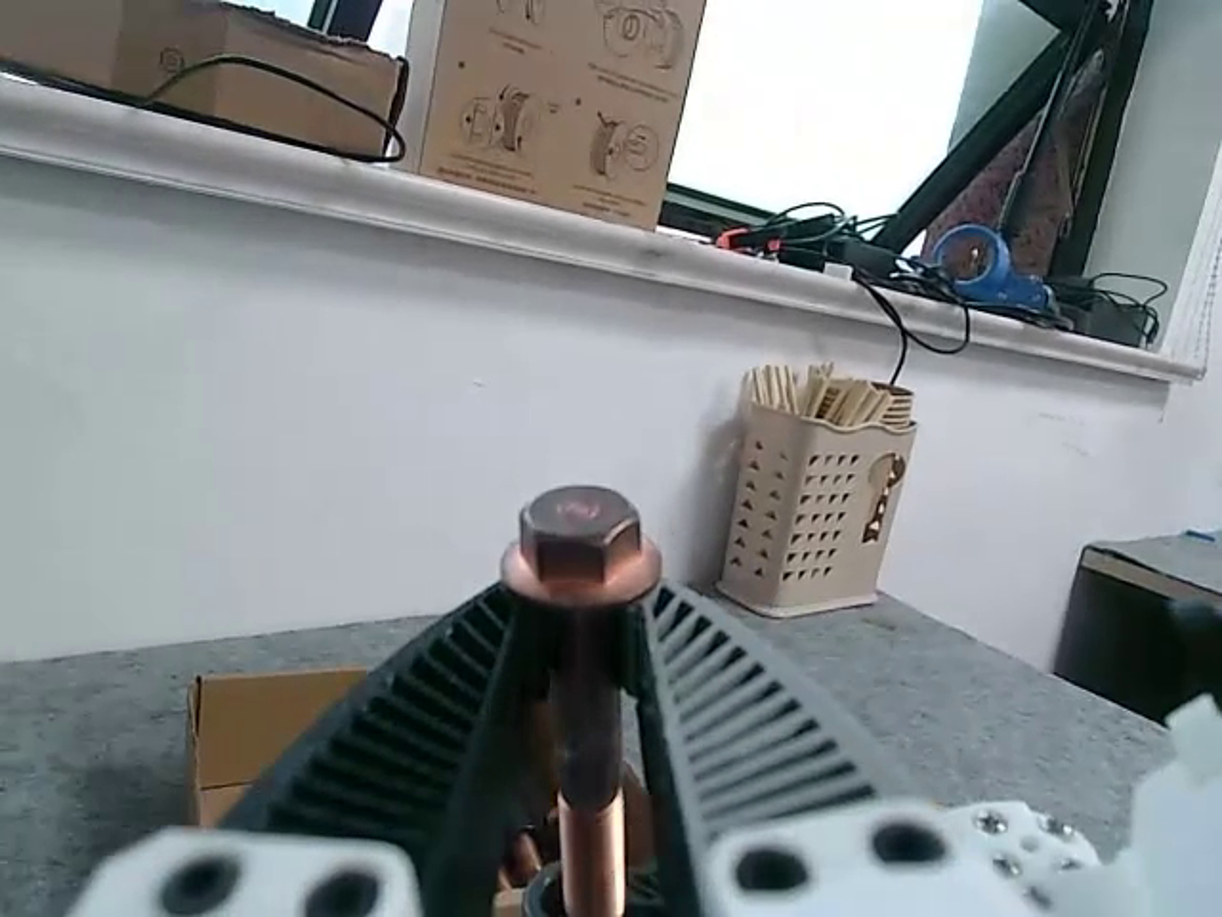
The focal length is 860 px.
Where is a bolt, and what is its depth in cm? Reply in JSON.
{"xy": [579, 543], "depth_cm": 11.3}
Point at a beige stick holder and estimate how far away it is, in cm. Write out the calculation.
Position in the image: (818, 490)
Edge pixels: (800, 613), (830, 424)
Span in the image = sqrt((830 - 800)^2 + (613 - 424)^2) = 191 px
Physical span ≈ 15.3 cm
Distance from the camera = focal length * physical span / span in the image = 860 * 15.3 / 191 = 68.9 cm
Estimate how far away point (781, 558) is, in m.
0.648
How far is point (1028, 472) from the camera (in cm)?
93.2
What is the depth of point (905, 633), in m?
0.692
